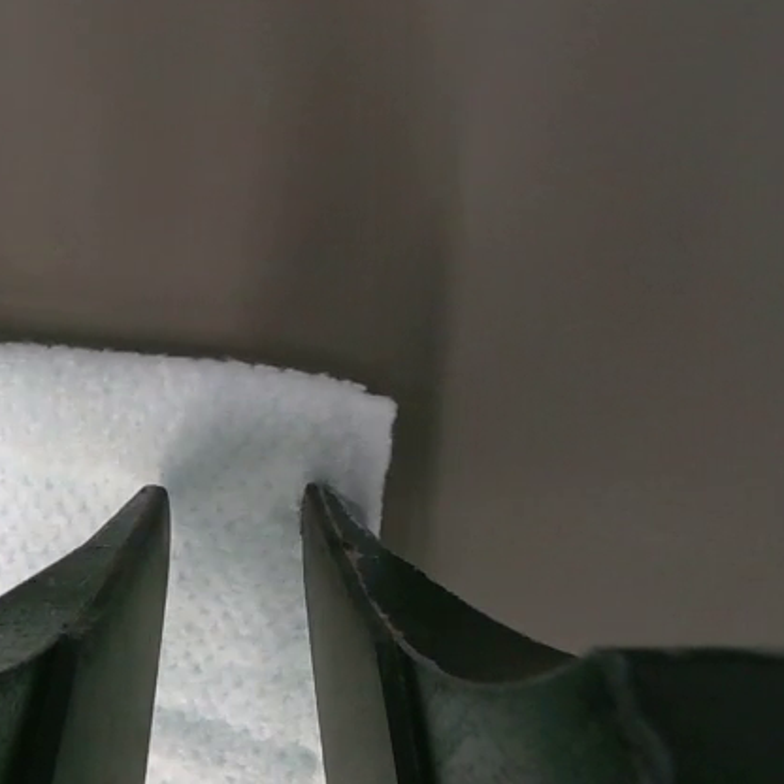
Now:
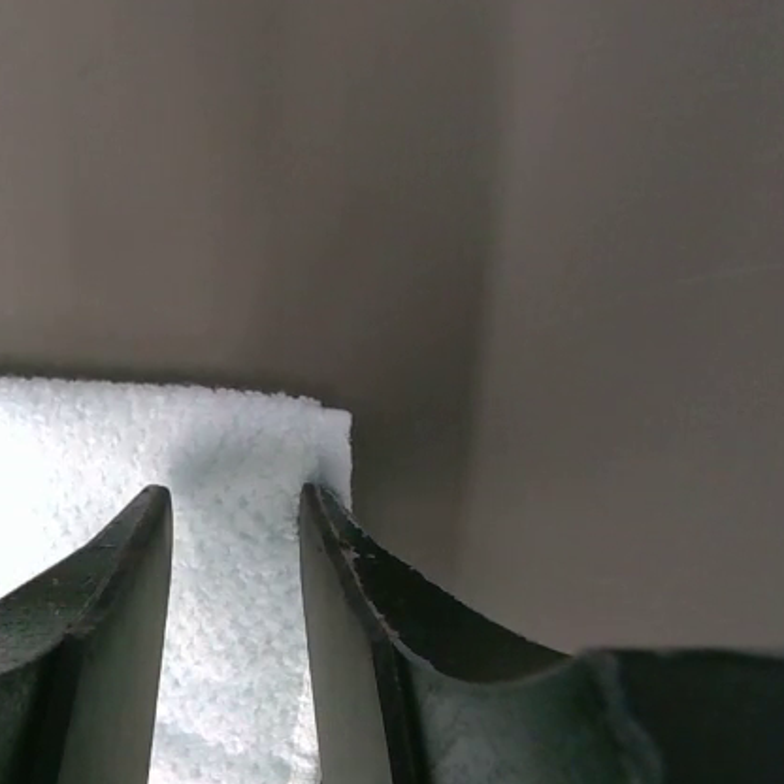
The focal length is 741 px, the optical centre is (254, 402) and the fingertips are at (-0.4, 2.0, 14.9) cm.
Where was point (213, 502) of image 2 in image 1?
[238, 483]
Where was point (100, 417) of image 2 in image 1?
[128, 392]
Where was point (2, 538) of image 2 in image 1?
[13, 517]
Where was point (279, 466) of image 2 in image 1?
[310, 452]
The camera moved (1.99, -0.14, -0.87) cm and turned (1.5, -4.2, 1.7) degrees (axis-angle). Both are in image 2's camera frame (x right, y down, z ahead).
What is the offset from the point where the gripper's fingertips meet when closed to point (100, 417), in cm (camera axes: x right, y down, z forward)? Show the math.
In image 1: (128, 392)
Lens distortion: small
Without the rotation = (128, 392) rotated by (-1.5, 4.2, -1.7) degrees = (183, 414)
Disparity in x = 183 - 100 = 83 px
Pixels from centre = 183 - 254 = -71 px
Depth = (focal length · move right - pixels from centre · move ahead) / disparity = (741 · 1.99 - (-71) · (-0.87)) / 83 = (1474.59 - 61.77) / 83 = 1412.82 / 83 = 17.0 cm
Right of the camera = (x - centre x) · depth / focal length = (100 - 254) · 17.0 / 741 = -3.5 cm
Down from the camera = (y - centre y) · depth / focal length = (417 - 402) · 17.0 / 741 = 0.3 cm
From the fingertips = (right, down, depth) - fingertips = (-3.5, 0.3, 17.0) - (-0.4, 2.0, 14.9) = (-3.1, -1.7, 2.1) cm
If I closed now, would that point be between the fingertips? no
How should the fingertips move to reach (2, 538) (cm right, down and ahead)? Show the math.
In image 1: (13, 517)
Lens distortion: small
Without the rotation = (13, 517) rotated by (-1.5, 4.2, -1.7) degrees = (75, 541)
Disparity in x = 75 - 2 = 73 px
Pixels from centre = 75 - 254 = -179 px
Depth = (focal length · move right - pixels from centre · move ahead) / disparity = (741 · 1.99 - (-179) · (-0.87)) / 73 = (1474.59 - 155.73) / 73 = 1318.86 / 73 = 18.1 cm
Right of the camera = (x - centre x) · depth / focal length = (2 - 254) · 18.1 / 741 = -6.2 cm
Down from the camera = (y - centre y) · depth / focal length = (538 - 402) · 18.1 / 741 = 3.3 cm
From the fingertips = (right, down, depth) - fingertips = (-6.2, 3.3, 18.1) - (-0.4, 2.0, 14.9) = (-5.8, 1.3, 3.2) cm
If I closed now, would that point be between the fingertips? no
